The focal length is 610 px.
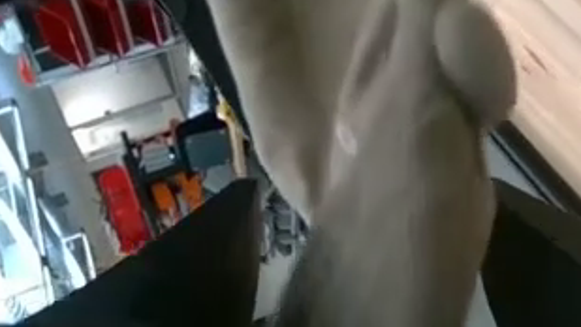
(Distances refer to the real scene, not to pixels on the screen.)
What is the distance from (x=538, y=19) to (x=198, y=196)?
2.67 metres

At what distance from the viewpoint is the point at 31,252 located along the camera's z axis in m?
5.06

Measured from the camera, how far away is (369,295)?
9.1 cm

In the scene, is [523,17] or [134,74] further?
[134,74]

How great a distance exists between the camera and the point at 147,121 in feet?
16.94

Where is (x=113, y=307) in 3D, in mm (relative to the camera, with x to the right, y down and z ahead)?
(-18, 15, 65)

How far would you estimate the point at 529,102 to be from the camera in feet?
1.75

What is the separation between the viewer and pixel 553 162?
1.753ft

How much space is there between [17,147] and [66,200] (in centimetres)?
58.1

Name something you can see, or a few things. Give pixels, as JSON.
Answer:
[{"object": "hat", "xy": [358, 117]}]

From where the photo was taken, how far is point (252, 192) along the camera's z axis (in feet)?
0.32

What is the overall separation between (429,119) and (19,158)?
5447 mm

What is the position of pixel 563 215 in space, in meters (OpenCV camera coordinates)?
(0.039, 0.007, 0.086)

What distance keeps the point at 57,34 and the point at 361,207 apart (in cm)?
540.5

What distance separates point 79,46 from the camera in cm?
505.0

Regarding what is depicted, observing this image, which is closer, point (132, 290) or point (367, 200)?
point (132, 290)

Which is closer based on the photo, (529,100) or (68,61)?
(529,100)

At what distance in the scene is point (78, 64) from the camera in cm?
504.5
